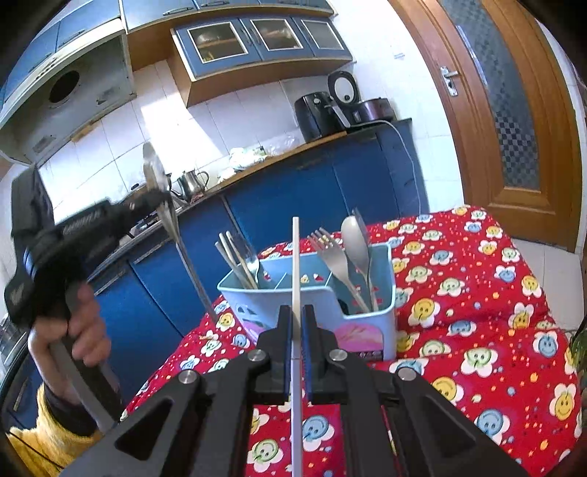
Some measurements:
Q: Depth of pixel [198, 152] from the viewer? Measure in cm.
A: Estimated at 105.0 cm.
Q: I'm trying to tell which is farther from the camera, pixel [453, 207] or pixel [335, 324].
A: Pixel [453, 207] is deeper.
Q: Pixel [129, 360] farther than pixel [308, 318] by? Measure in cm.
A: That's about 49.2 cm.
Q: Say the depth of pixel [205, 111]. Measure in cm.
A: Around 101.0 cm.
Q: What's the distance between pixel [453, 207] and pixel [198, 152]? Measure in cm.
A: The distance is about 160.6 cm.
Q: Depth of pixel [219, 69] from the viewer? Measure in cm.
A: Pixel [219, 69] sits about 73.0 cm away.
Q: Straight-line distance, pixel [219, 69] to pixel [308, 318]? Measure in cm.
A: Approximately 113.5 cm.
